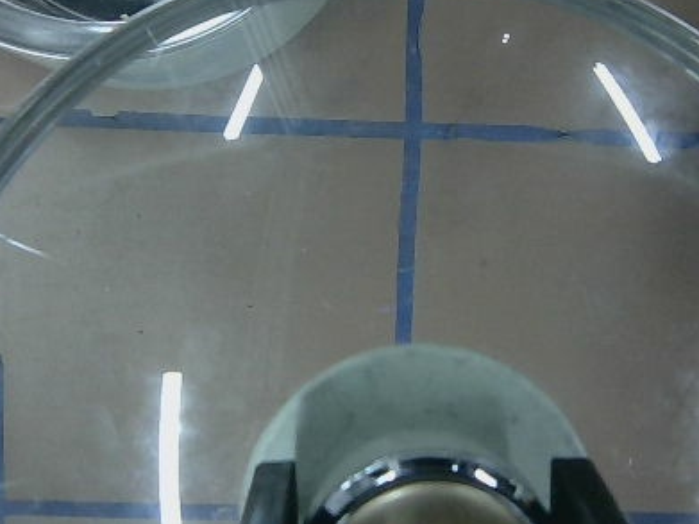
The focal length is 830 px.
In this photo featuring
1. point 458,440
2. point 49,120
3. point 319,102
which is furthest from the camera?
point 319,102

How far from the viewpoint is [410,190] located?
497 mm

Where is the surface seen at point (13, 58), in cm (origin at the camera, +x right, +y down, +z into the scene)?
(-19.6, -11.9, 48.0)

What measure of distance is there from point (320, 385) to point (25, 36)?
257 mm

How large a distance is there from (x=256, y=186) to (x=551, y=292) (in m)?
0.190

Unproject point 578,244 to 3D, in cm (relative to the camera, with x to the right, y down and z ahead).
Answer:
(13.9, -1.1, 50.4)

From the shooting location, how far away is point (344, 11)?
478mm

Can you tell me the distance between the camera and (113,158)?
485 mm

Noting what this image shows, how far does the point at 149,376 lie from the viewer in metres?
0.497

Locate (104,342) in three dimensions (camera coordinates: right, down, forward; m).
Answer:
(-0.144, 0.047, 0.495)

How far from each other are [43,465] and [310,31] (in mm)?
302

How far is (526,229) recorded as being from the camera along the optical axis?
50.2 centimetres

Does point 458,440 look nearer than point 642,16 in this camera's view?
Yes

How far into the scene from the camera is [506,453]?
159mm

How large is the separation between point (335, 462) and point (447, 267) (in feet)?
1.169

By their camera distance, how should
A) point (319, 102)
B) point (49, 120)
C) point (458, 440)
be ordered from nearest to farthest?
point (458, 440), point (49, 120), point (319, 102)

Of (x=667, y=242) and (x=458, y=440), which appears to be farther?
(x=667, y=242)

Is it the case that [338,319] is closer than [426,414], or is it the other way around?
[426,414]

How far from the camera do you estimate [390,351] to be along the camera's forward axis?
16.7cm

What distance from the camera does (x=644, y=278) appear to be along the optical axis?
50.9 centimetres

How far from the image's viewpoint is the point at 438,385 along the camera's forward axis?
6.42 inches

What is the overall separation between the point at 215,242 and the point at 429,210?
5.09 inches

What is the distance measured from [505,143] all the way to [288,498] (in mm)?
380
